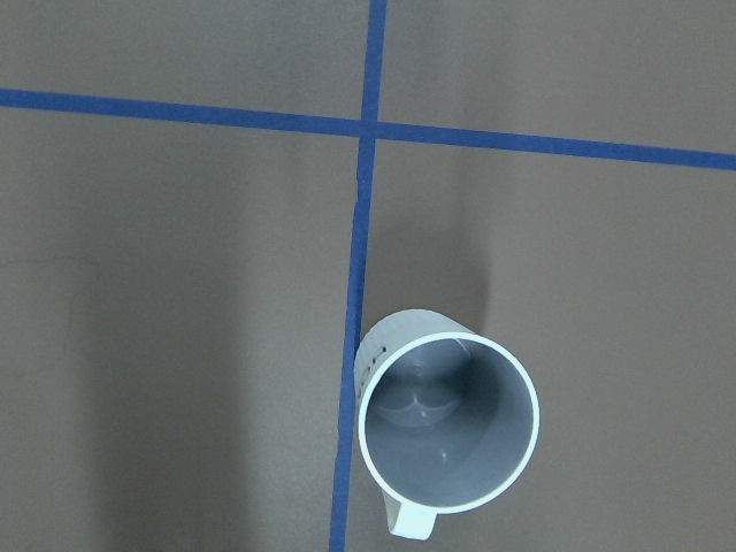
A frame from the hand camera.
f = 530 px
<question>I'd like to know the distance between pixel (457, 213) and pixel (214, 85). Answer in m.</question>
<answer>0.162 meters.</answer>
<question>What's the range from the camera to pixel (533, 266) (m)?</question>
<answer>0.335 meters.</answer>
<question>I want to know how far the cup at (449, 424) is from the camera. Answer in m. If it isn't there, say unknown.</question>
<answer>0.317 meters.</answer>
